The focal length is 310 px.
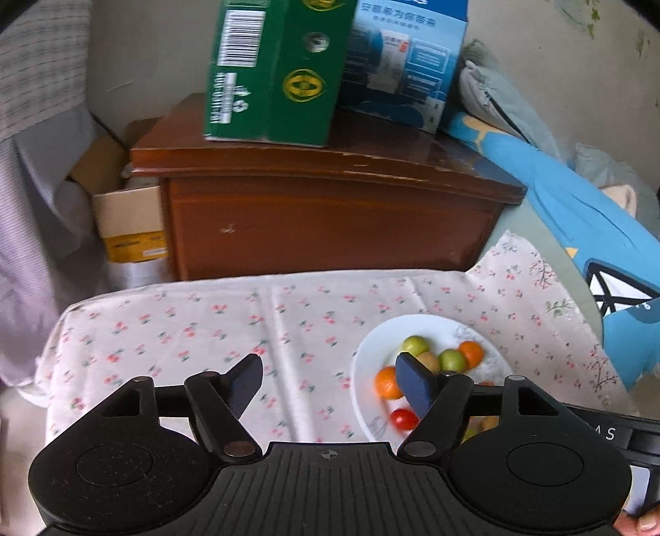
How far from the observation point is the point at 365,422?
0.24m

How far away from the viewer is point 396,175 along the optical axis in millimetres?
306

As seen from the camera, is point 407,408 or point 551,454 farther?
point 407,408

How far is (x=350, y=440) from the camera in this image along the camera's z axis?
24.6 cm

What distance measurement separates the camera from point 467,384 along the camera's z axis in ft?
0.30

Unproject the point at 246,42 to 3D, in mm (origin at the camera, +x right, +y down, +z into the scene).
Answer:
(-69, -199, 187)

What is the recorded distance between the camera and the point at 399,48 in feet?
1.30

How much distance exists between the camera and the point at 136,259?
0.44 m

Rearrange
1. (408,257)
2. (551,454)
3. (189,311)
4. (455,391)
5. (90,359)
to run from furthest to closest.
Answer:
(408,257) > (189,311) > (90,359) > (455,391) > (551,454)

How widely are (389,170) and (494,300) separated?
10.41 inches

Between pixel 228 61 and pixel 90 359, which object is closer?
pixel 228 61

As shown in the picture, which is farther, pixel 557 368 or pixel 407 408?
pixel 557 368

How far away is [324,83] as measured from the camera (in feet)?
0.74

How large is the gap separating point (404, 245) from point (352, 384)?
210 mm

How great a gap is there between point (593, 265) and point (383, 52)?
1.503ft

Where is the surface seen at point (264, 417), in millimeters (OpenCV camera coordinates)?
(-58, 116, 248)

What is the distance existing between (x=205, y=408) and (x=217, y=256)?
0.28 m

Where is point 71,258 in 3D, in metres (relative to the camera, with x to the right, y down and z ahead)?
(-0.409, -0.043, 0.357)

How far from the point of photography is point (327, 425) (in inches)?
9.95

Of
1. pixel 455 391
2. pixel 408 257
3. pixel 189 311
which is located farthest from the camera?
pixel 408 257

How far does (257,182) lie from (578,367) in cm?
44.2

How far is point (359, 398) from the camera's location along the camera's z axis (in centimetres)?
26.4

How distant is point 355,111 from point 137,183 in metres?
0.42
